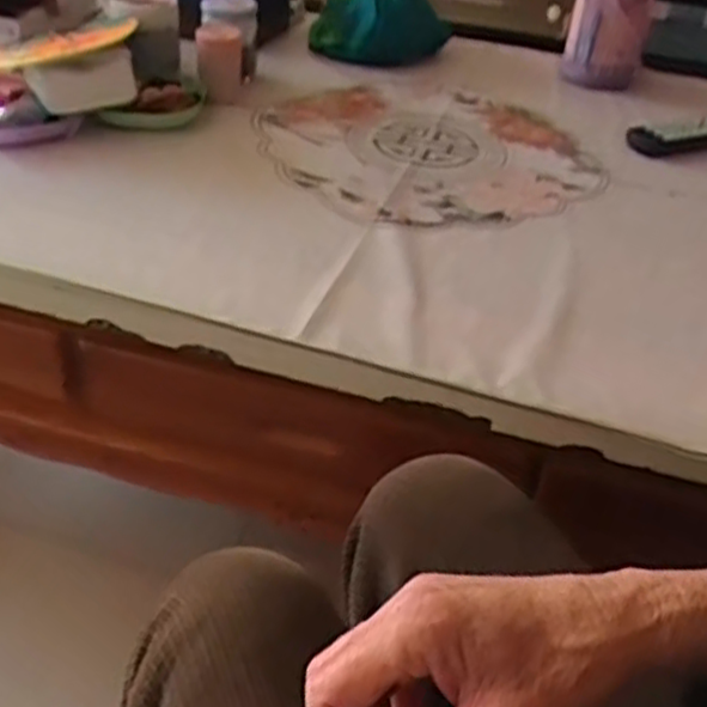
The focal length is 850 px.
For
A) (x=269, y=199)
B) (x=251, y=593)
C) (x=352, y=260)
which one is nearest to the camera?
(x=251, y=593)

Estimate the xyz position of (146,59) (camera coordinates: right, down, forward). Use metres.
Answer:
(-0.247, -0.351, 1.009)

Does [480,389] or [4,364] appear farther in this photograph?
[4,364]

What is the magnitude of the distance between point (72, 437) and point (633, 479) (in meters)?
0.517

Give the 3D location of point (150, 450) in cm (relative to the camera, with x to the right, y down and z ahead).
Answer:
(-19.1, 9.1, 80.0)

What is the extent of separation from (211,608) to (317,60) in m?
0.967

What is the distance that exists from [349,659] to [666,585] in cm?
12.0

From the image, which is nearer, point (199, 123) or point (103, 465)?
point (103, 465)

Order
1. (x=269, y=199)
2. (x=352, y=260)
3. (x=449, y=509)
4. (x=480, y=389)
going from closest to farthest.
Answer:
(x=449, y=509) → (x=480, y=389) → (x=352, y=260) → (x=269, y=199)

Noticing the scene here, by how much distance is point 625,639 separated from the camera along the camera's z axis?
30.0 centimetres

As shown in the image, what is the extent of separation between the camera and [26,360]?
774mm

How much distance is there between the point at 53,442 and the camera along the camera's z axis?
834mm

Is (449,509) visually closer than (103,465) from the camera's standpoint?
Yes

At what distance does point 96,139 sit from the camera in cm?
89.4

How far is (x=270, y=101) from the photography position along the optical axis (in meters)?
1.027

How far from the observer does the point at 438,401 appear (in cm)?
62.7

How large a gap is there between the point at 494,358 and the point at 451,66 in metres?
0.725

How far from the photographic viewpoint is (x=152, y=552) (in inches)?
38.54

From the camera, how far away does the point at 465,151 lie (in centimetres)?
98.1

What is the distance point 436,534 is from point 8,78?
2.255ft

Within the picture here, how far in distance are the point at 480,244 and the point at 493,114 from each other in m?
0.349

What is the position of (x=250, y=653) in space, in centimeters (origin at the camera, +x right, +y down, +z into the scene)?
(-4.7, 13.7, 39.1)

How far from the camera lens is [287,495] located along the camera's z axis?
2.540 feet
